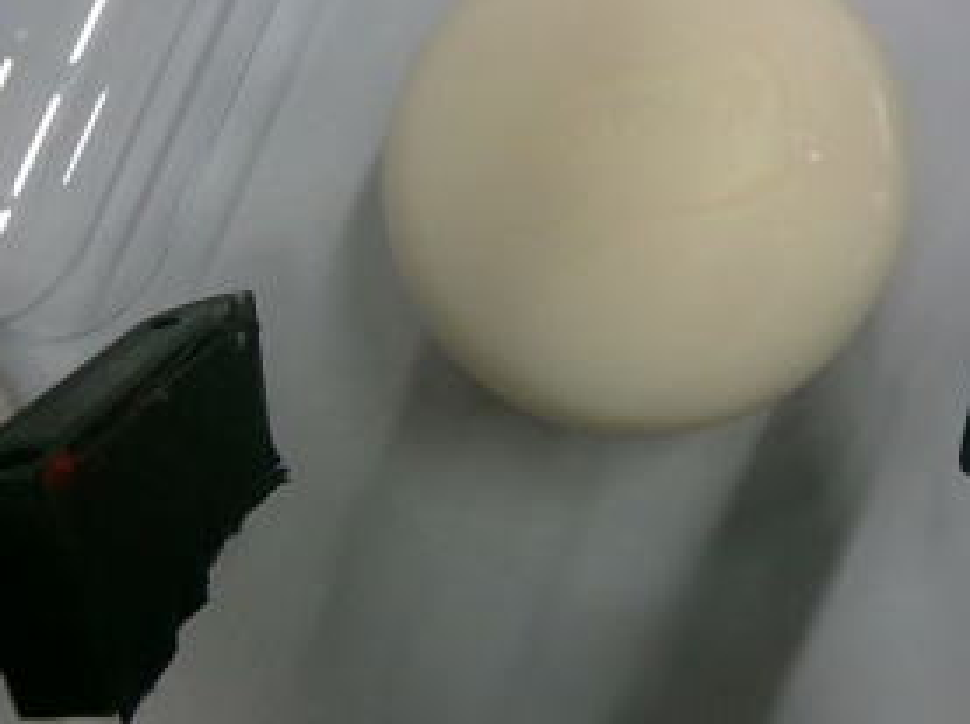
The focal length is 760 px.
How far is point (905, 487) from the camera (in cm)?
12.0
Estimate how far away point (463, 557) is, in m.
0.123
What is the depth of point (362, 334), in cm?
12.6
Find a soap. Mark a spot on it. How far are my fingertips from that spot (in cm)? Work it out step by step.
Where the fingertips would meet: pixel (611, 355), depth ≈ 11.4 cm
Soap: pixel (646, 173), depth ≈ 8.8 cm
Ahead = object depth - fingertip depth = 8.8 - 11.4 = -2.6 cm
Right of the fingertips ≈ 0.2 cm
Down from the fingertips ≈ -2.3 cm
Straight-line distance = √(ahead² + right² + down²) = √((-2.6)² + 0.2² + (-2.3)²) = 3.5 cm
